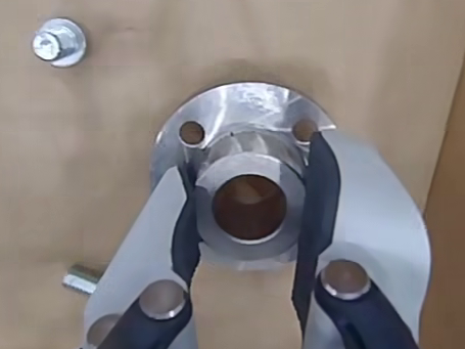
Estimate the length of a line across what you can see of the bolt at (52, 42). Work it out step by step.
Actual size ≈ 1.3 cm
Edges: (32, 42), (86, 42)
Size in pixels = 86 - 32 = 54 px
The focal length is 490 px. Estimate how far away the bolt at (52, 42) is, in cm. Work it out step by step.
Distance = focal length * actual size / size in pixels = 490 * 1.3 / 54 = 11.8 cm
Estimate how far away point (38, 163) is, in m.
0.145
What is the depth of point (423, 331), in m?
0.167
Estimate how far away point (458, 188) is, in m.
0.154
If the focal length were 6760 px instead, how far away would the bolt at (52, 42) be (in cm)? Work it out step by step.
Distance = focal length * actual size / size in pixels = 6760 * 1.3 / 54 = 162.7 cm
